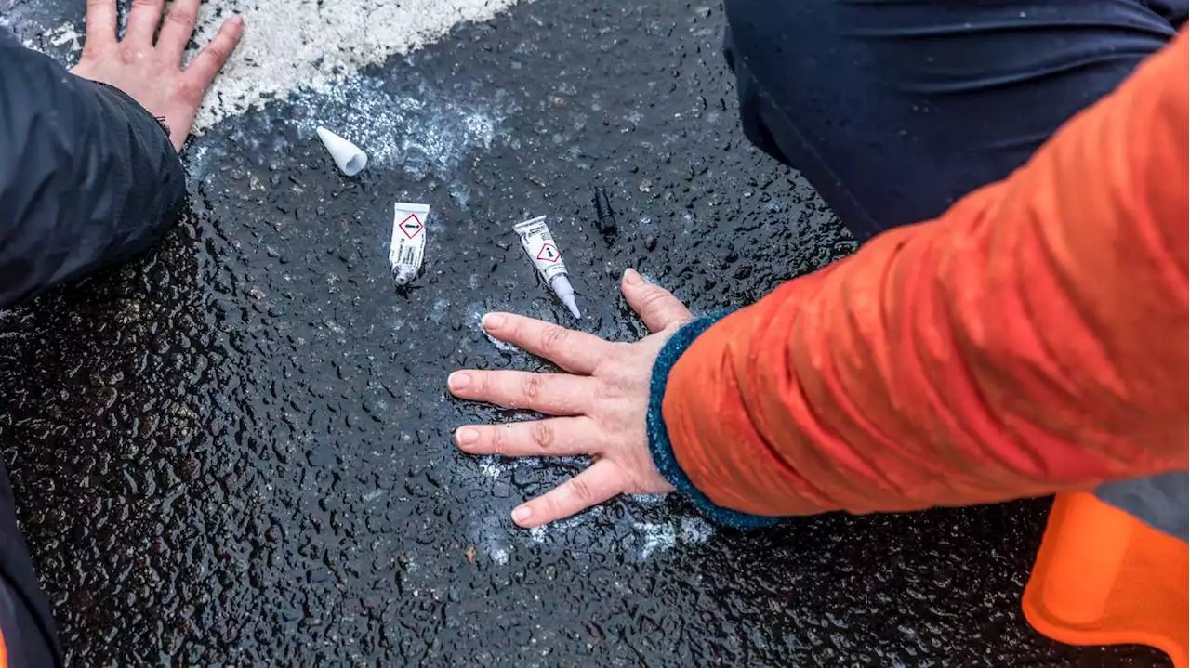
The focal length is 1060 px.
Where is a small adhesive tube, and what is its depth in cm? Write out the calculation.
Location: (548, 259)
Edge pixels: (526, 220), (578, 316)
Size in the image = sqrt((578 - 526)^2 + (316 - 220)^2) = 109 px
Real size ≈ 7.6 cm
Distance from the camera = focal length * real size / size in the image = 1060 * 7.6 / 109 = 73.9 cm
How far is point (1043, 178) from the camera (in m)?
0.412
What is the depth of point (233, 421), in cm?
70.0
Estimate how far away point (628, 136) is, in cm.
78.3
